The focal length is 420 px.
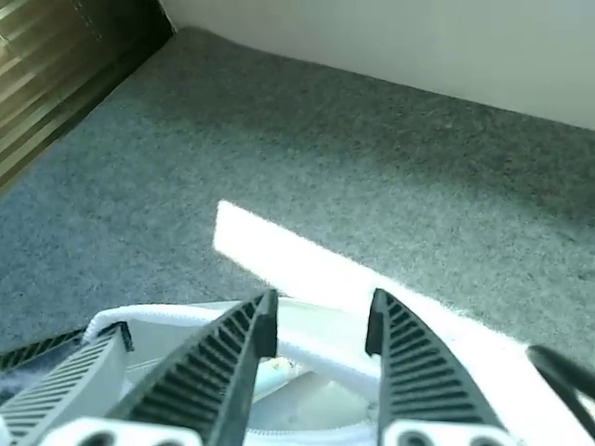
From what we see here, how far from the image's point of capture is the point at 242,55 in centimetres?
54.7

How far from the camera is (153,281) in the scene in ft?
1.31

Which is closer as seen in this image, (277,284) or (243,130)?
(277,284)

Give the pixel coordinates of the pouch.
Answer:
(307, 348)

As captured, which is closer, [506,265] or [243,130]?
[506,265]

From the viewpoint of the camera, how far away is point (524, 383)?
0.935 ft

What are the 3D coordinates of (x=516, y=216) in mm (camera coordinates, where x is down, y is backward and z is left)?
(-6, -348, -172)

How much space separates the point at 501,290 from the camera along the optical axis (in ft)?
1.05

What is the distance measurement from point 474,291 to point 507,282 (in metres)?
0.03

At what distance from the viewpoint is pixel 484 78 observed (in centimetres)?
39.4

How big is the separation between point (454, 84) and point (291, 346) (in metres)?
0.37

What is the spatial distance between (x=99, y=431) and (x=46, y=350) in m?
0.09

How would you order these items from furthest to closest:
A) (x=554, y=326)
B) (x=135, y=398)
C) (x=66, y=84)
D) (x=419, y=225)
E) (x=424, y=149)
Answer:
(x=66, y=84), (x=424, y=149), (x=419, y=225), (x=554, y=326), (x=135, y=398)

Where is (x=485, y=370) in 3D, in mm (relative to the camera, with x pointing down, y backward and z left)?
(103, -294, -124)

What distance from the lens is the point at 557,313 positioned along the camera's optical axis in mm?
303

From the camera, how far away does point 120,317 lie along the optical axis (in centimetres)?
15.6

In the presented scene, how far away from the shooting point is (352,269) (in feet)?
1.17

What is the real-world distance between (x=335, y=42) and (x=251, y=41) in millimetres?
136
